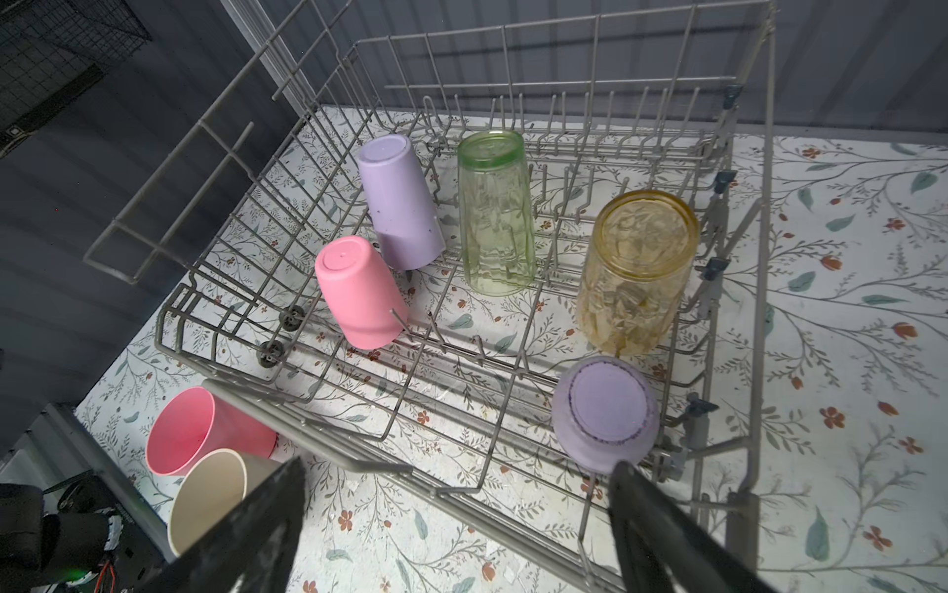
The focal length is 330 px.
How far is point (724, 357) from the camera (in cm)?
32.3
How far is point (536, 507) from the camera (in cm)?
30.6
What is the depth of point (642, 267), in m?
0.201
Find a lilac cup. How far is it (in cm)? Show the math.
Position in the image: (604, 402)
Edges: (555, 433), (651, 394)
Size in the image = √((651 - 555)² + (433 - 394)²) = 104 px
Physical size ≈ 6.1 cm
Depth = focal length · physical size / size in the image = 330 · 6.1 / 104 = 19.4 cm
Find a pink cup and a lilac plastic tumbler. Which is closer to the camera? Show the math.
Pink cup: at (357, 282), depth ≈ 31.3 cm
Lilac plastic tumbler: at (400, 200), depth ≈ 34.9 cm
Depths: 31.3 < 34.9
Closer: pink cup
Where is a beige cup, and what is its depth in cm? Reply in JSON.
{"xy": [228, 472], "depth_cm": 32.5}
